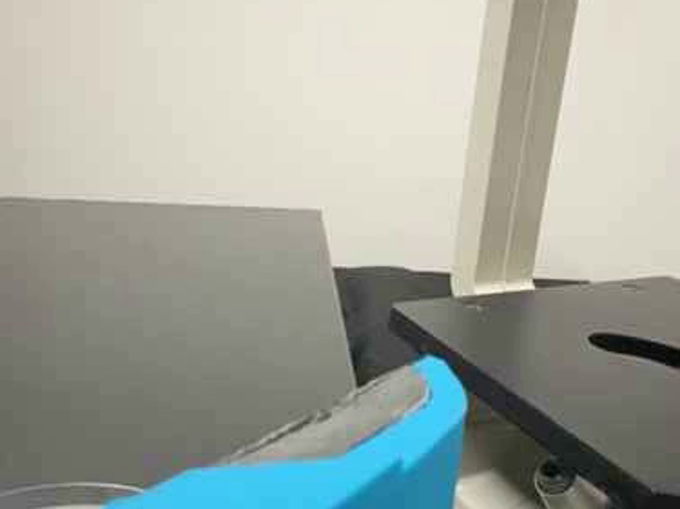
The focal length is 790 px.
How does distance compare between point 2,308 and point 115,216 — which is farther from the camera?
point 115,216

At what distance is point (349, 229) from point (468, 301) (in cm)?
76.3

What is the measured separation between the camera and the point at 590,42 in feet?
3.546

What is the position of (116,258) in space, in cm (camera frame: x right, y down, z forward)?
(-13.8, 0.2, 49.1)

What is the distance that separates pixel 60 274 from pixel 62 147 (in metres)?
0.703

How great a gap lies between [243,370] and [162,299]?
0.097m

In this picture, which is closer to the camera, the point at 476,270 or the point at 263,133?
the point at 476,270

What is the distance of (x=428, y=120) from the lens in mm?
1093

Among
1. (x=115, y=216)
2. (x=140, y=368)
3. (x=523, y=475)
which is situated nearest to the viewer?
(x=140, y=368)

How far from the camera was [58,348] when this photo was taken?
35.7 centimetres

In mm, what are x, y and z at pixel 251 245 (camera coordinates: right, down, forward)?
(-60, -6, 535)

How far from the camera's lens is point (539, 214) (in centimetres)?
42.7

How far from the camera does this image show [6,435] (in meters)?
0.283

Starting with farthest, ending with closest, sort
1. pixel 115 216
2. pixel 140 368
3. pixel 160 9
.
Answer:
pixel 160 9 → pixel 115 216 → pixel 140 368

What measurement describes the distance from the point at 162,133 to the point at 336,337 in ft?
2.551

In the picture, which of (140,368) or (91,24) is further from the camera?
(91,24)

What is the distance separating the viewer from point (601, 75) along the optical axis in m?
1.093

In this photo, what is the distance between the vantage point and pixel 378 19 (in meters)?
1.056

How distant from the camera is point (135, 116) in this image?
3.571 feet

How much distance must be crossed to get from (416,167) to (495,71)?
0.718 meters

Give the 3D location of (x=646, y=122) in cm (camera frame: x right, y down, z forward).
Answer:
(42.8, -18.4, 111.0)

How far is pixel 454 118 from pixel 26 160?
595mm

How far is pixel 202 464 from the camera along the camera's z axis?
0.272 m
